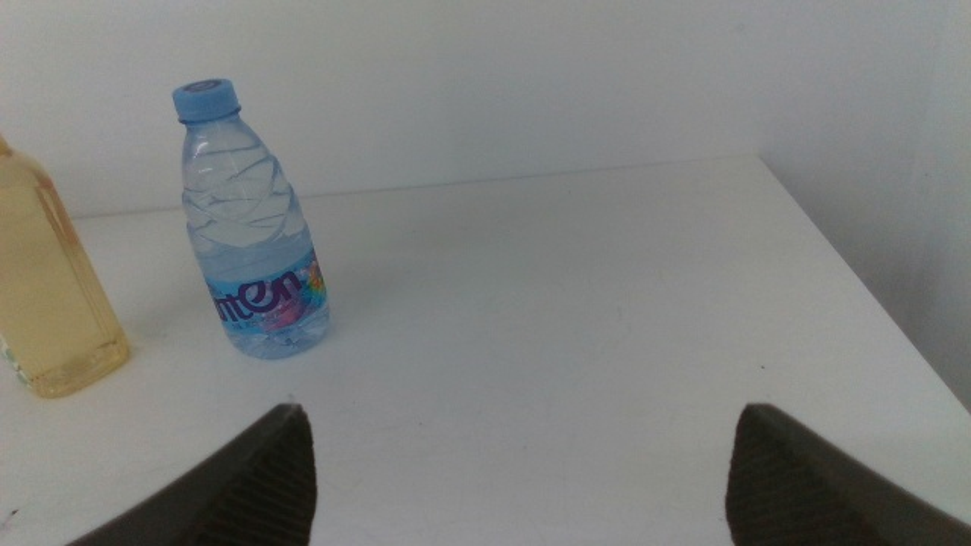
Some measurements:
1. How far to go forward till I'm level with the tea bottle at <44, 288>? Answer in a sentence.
Measured along the approach axis, the fingertips are short of the tea bottle at <44, 288> by 26.3 cm.
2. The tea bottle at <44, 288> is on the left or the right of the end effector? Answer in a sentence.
Relative to the gripper, the tea bottle at <44, 288> is on the left.
